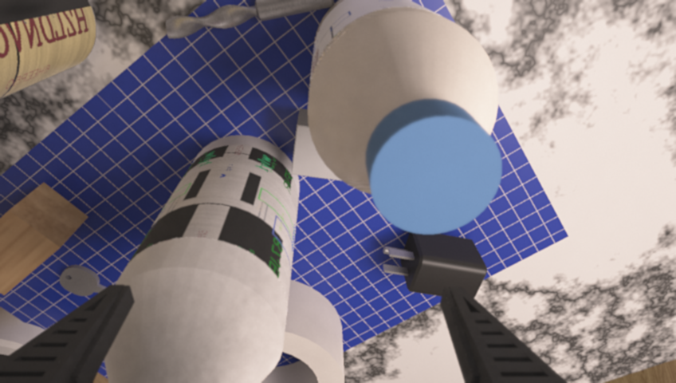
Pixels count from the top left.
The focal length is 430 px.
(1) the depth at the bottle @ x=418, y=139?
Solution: Approximately 9.2 cm.
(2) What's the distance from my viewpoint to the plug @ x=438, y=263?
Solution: Approximately 25.7 cm.
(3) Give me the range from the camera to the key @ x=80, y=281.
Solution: Approximately 29.4 cm.
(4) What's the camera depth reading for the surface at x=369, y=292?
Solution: Approximately 31.1 cm.
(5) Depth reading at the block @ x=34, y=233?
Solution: Approximately 23.9 cm.
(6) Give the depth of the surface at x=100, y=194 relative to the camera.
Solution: Approximately 26.6 cm.
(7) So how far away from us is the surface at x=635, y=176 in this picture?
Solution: Approximately 27.2 cm.
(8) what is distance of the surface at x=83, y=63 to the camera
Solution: Approximately 22.9 cm.
